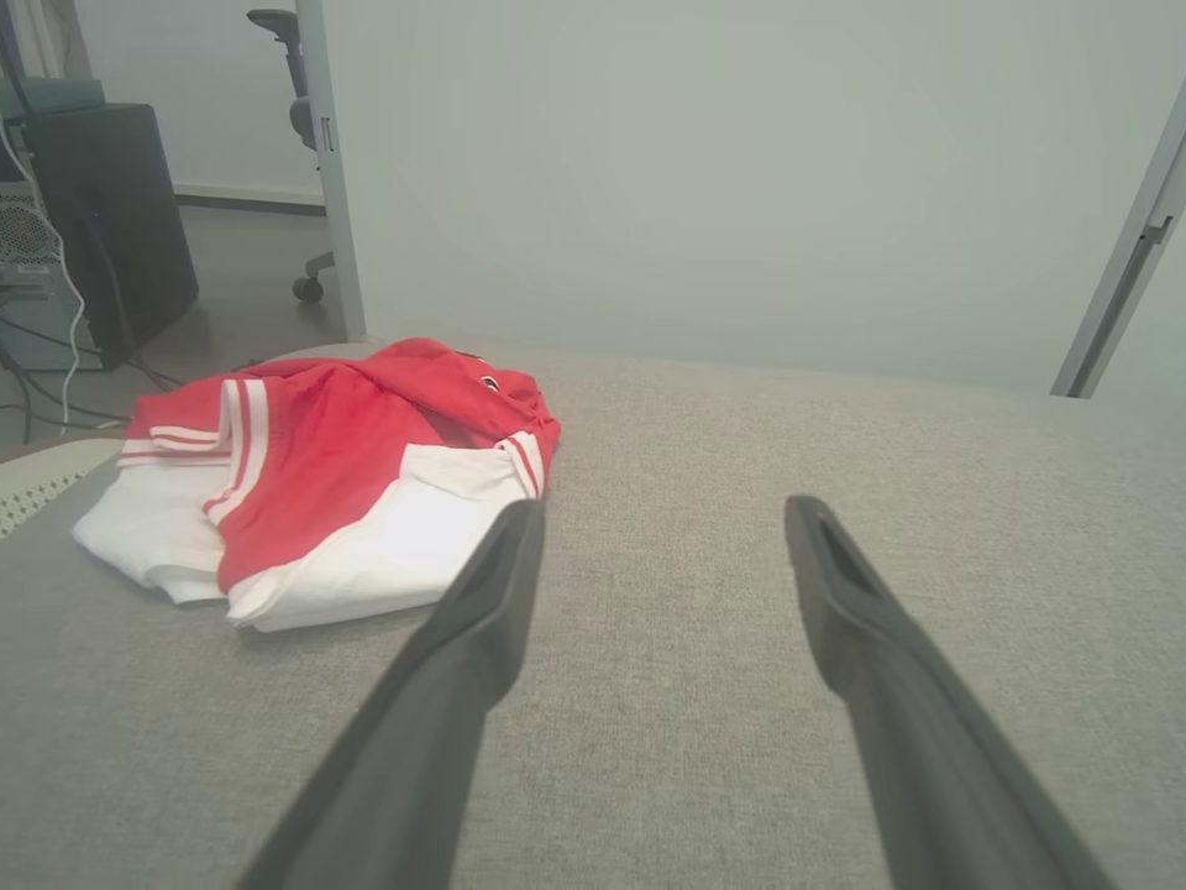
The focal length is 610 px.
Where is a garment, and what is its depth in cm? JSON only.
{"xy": [314, 486], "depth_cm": 26.2}
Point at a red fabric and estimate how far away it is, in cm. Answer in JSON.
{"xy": [353, 409], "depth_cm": 30.0}
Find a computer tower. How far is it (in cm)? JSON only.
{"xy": [89, 150], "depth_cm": 108.1}
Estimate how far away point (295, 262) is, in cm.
179.8
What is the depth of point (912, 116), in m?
0.651
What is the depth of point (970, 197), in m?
0.692
